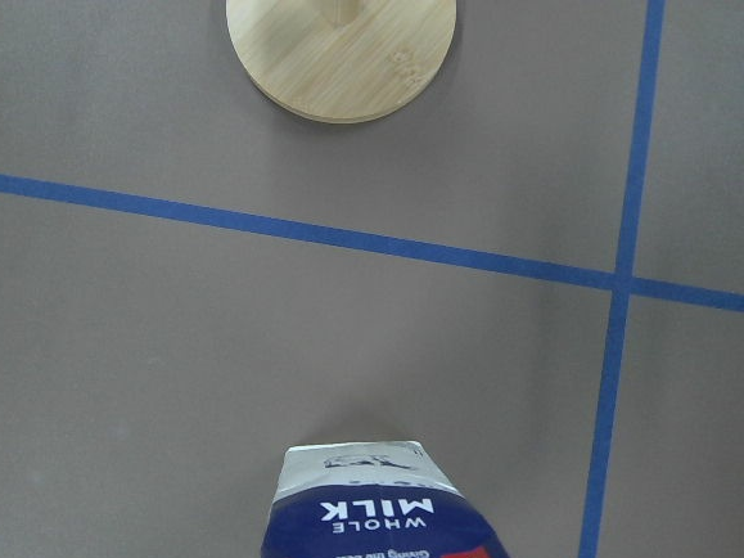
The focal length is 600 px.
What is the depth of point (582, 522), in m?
0.330
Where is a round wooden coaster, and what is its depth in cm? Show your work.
Location: (354, 61)
Edge pixels: (242, 61), (441, 61)
Apparent size = 441 − 242 = 199 px
Actual size ≈ 10.9 cm
Depth = focal length × actual size / apparent size = 600 × 10.9 / 199 = 32.9 cm
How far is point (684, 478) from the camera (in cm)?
33.3
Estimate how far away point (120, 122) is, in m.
0.333
